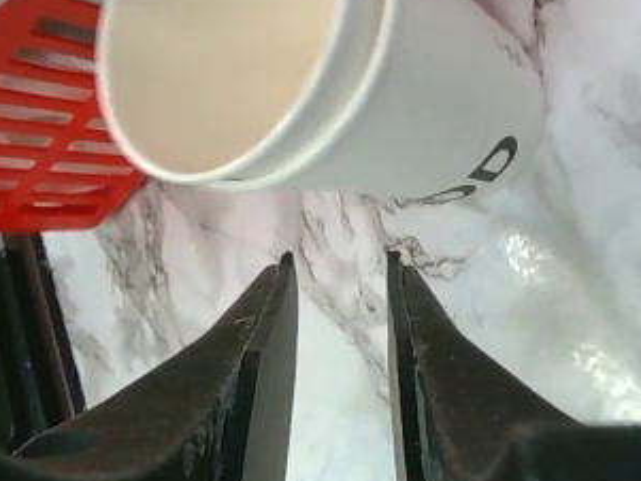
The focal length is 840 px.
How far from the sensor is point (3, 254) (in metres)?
0.492

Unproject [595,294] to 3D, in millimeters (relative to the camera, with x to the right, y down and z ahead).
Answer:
(88, 17, 264)

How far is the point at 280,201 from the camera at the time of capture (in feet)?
1.181

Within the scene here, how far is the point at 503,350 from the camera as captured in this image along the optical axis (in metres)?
0.284

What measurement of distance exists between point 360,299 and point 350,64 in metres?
0.153

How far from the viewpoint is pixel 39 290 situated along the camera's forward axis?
0.470 m

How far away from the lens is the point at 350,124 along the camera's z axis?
0.646 feet

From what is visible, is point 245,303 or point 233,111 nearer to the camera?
point 245,303

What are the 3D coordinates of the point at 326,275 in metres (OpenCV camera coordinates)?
(0.003, 0.014, 0.339)

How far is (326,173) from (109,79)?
0.217 ft

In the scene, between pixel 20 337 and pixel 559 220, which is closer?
pixel 559 220

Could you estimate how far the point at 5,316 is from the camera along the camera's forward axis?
48.4 cm

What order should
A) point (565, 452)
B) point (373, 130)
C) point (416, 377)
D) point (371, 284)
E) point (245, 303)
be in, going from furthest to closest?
point (371, 284) > point (373, 130) > point (245, 303) > point (416, 377) > point (565, 452)

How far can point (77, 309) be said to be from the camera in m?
0.446

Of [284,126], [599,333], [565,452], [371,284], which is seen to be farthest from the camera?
[371,284]

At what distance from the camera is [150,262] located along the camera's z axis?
413mm

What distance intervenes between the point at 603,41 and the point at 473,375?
20.9 cm

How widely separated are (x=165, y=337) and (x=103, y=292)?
5.5 cm

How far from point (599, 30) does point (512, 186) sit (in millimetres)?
60

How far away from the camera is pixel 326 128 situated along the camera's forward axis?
19.6 centimetres

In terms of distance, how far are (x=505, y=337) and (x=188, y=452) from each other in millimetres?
221

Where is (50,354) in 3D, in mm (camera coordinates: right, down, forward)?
(-142, 59, 455)

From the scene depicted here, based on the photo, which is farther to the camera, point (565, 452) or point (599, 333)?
point (599, 333)
